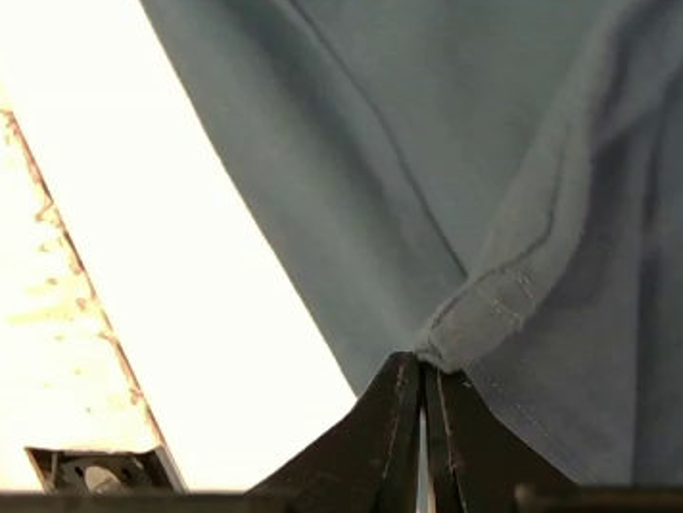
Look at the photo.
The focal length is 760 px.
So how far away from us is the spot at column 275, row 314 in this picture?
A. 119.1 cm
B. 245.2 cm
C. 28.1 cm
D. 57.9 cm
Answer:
C.
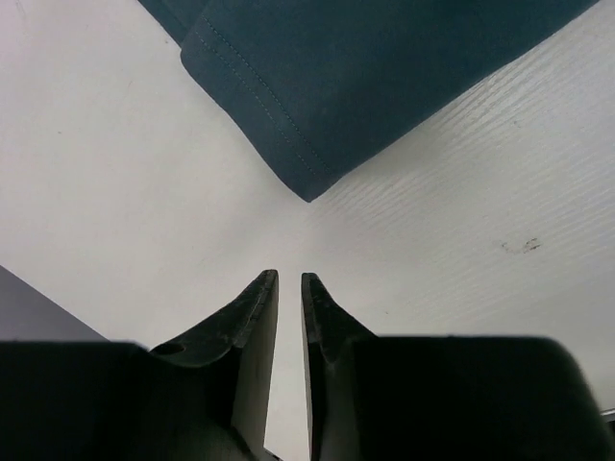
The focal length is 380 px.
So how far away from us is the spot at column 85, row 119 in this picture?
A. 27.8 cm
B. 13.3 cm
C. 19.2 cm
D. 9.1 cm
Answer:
C.
